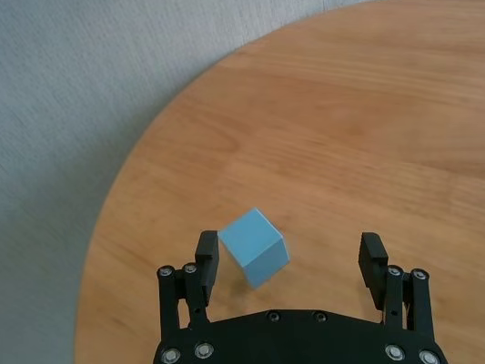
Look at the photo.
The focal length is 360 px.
**Question:** How much jaw opening does the loose block require?
**Answer:** 3.0 cm

**Question:** What's the camera depth reading for the loose block?
**Answer:** 21.0 cm

